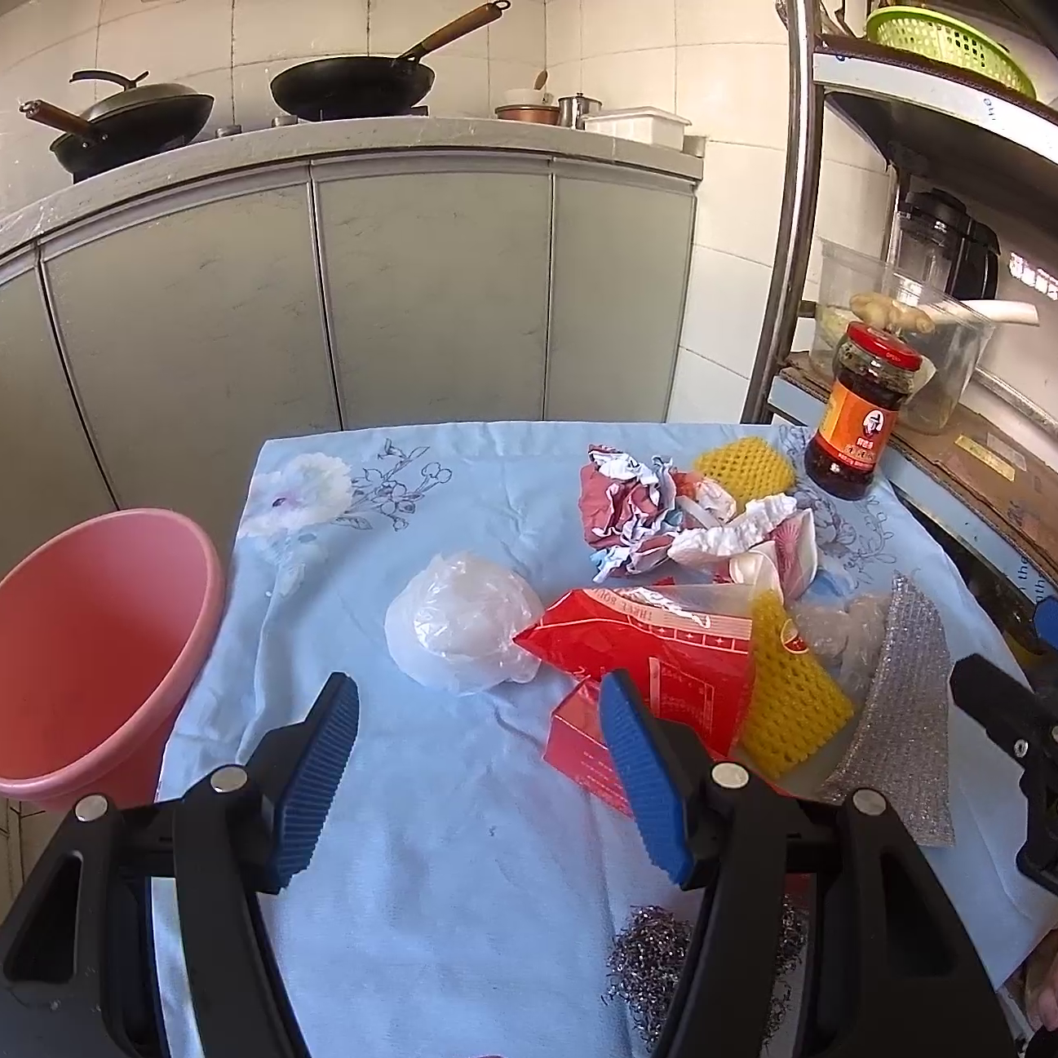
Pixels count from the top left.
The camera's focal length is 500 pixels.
What's the grasp width for the crumpled white plastic bag at column 458, row 633 (m)? Roughly is fine. Just the number.
0.06
What's the straight distance from the pink bin at column 79, row 653 over to the red foil packet at column 650, row 653 (m)? Roughly is fine. Just the number.
0.41
